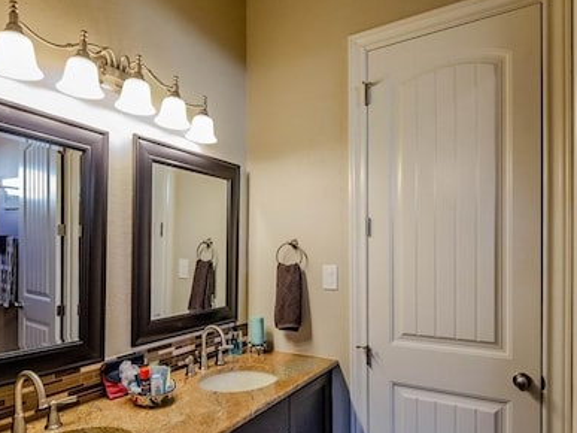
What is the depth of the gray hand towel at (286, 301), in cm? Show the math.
Edge pixels: (289, 263), (287, 331)
Physical size ≈ 33.7 cm
Size in pixels = sqrt((289 - 287)^2 + (331 - 263)^2) = 68 px
Focal length ≈ 390 px
Distance from the camera = focal length * physical size / size in pixels = 390 * 33.7 / 68 = 193.3 cm
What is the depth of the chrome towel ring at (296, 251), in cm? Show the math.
Edge pixels: (275, 255), (308, 255)
Physical size ≈ 16.6 cm
Size in pixels = 308 - 275 = 33 px
Distance from the camera = focal length * physical size / size in pixels = 390 * 16.6 / 33 = 196.2 cm
